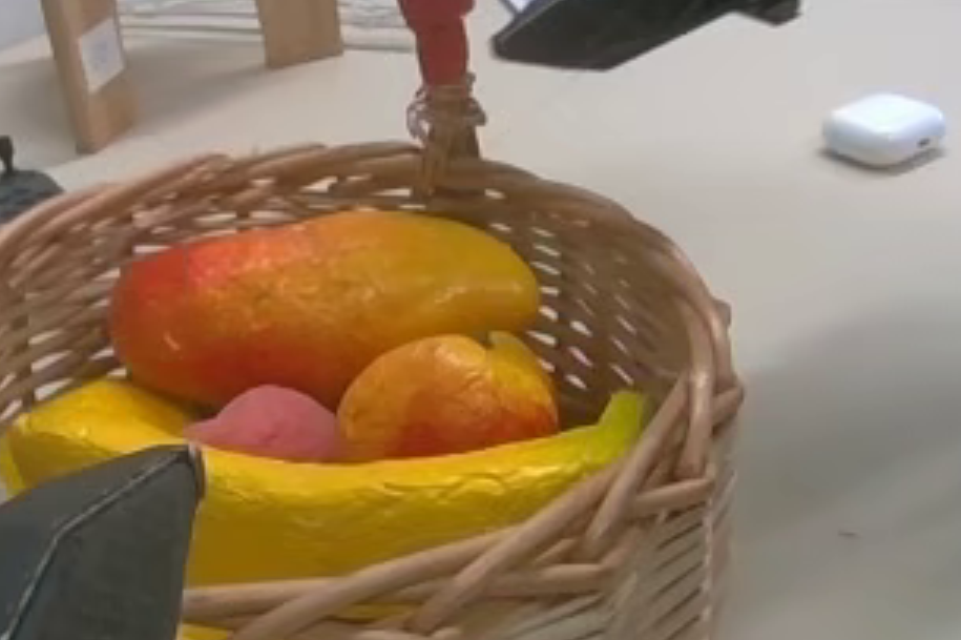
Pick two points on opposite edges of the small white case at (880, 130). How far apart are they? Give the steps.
Physical span ≈ 5.7 cm
Opposite edges: (823, 130), (946, 130)
Span in the image = 946 − 823 = 123 px
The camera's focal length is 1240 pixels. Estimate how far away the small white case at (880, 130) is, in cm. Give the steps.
Distance from the camera = focal length × physical span / span in the image = 1240 × 5.7 / 123 = 57.5 cm
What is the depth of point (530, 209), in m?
0.336
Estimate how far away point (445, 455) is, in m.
0.262
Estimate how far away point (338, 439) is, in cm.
28.5
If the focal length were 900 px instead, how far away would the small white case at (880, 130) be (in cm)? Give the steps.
Distance from the camera = focal length × physical span / span in the image = 900 × 5.7 / 123 = 41.7 cm
